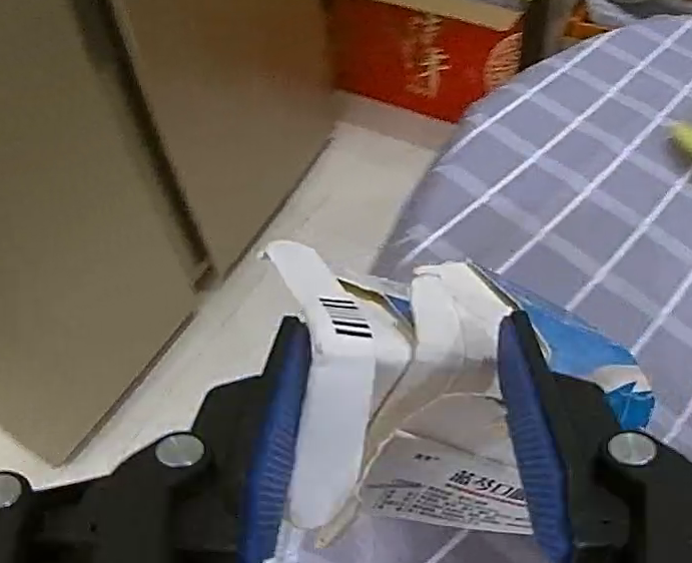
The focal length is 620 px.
Question: Give the depth of point (305, 116) relative to the camera. (Unit: centimeters)
Answer: Point (305, 116) lies at roughly 118.7cm from the camera.

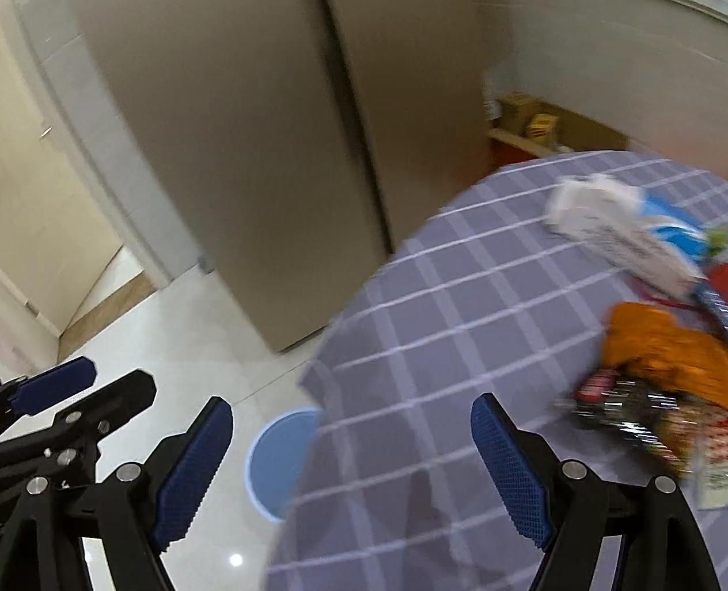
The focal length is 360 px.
Question: Give the depth of point (150, 343) relative to the camera. (Unit: centimeters)
Answer: Point (150, 343) lies at roughly 124.8cm from the camera.

